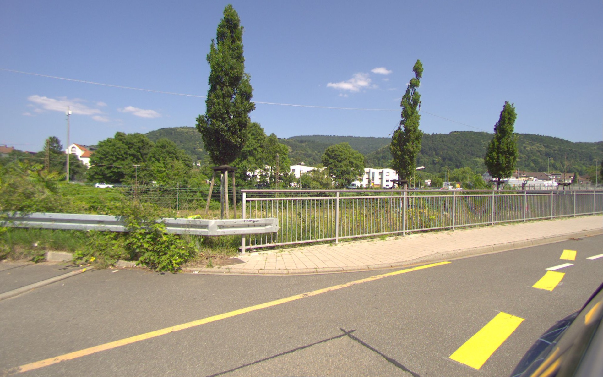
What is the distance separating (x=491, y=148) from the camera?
15.7 m

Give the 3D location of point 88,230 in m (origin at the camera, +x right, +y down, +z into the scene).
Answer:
(-4.18, 0.88, 6.22)

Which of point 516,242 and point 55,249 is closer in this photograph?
point 55,249

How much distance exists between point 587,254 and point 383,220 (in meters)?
4.86

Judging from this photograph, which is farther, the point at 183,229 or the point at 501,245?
the point at 501,245

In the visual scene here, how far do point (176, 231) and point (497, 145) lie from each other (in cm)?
1569

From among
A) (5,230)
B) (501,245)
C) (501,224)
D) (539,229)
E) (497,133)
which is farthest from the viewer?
(497,133)

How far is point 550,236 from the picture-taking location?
9152 mm

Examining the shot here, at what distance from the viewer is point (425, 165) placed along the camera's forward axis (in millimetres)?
30389

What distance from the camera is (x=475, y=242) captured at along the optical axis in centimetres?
790

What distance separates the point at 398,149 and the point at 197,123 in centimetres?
746

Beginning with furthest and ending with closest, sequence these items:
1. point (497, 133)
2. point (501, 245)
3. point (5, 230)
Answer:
point (497, 133) → point (501, 245) → point (5, 230)

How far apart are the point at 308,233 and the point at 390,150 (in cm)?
596

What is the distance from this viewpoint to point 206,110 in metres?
8.34

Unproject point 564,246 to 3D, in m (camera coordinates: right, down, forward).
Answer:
(6.93, 1.54, 8.08)

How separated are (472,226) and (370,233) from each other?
4.91m

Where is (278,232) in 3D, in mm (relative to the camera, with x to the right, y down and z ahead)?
(-441, 1052, 7120)

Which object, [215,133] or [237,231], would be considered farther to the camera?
[215,133]

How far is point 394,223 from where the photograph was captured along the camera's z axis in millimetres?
10551

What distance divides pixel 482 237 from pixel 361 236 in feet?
11.0

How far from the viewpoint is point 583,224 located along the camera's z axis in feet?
39.2

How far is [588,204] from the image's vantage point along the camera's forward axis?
52.4ft

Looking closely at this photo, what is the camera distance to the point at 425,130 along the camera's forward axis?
39.1 feet
